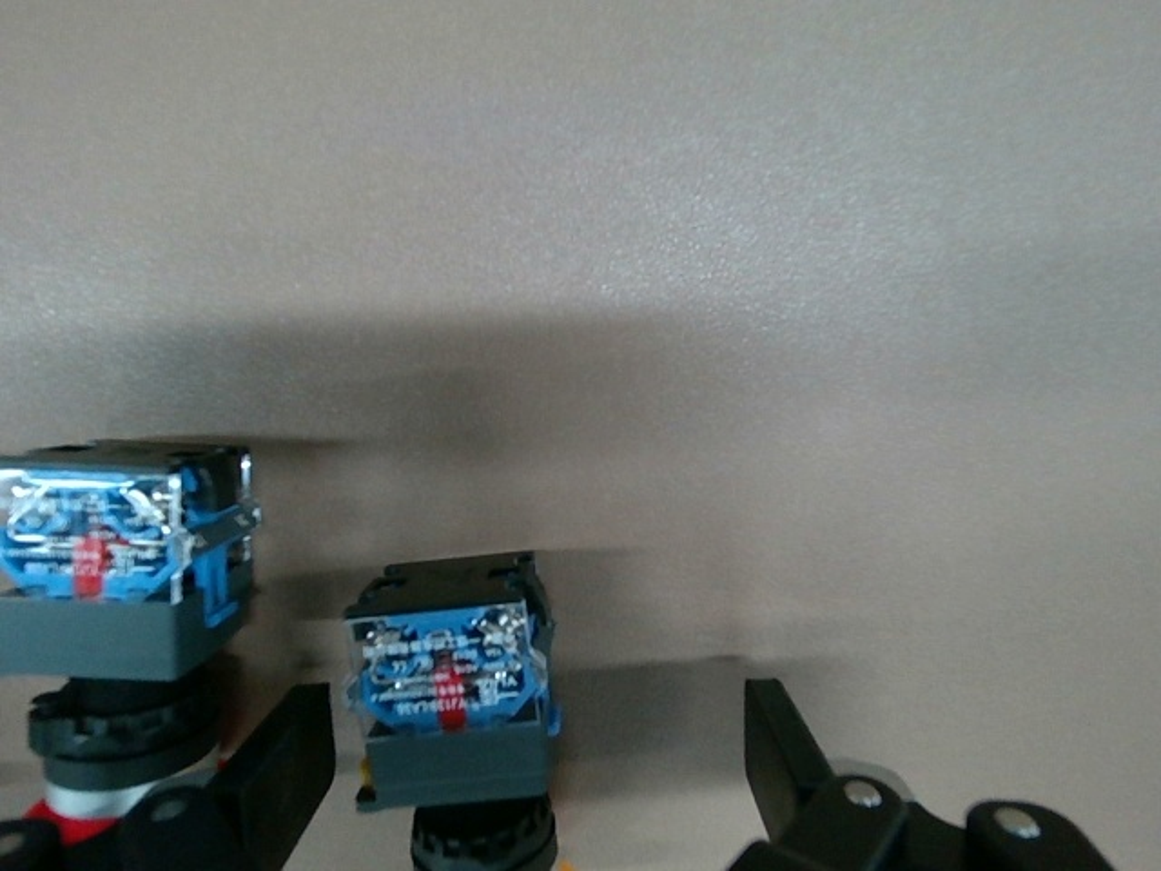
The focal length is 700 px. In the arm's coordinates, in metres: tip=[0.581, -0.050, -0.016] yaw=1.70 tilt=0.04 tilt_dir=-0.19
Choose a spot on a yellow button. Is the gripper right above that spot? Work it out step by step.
Yellow button: pixel (447, 683)
Where the gripper would land: (538, 693)
Offset right in the image ≈ -0.014 m
Offset up in the image ≈ 0.020 m
Image right, in the arm's axes = (cos(yaw), sin(yaw)) = (cos(1.70), sin(1.70)) = (-0.129, 0.992)
Image up, in the arm's axes = (-sin(yaw), cos(yaw)) = (-0.992, -0.129)
Move = offset right * image right + offset up * image up = -0.014 * (-0.129, 0.992) + 0.020 * (-0.992, -0.129) = (-0.018, -0.016) m
Goal = tip + move = (0.581, -0.050) + (-0.018, -0.016) = (0.563, -0.066) m
Distance to move = sqrt((-0.018)^2 + (-0.016)^2) = 0.024 m
Lined up (within 0.02 m)? 0.024 >= 0.02, so no
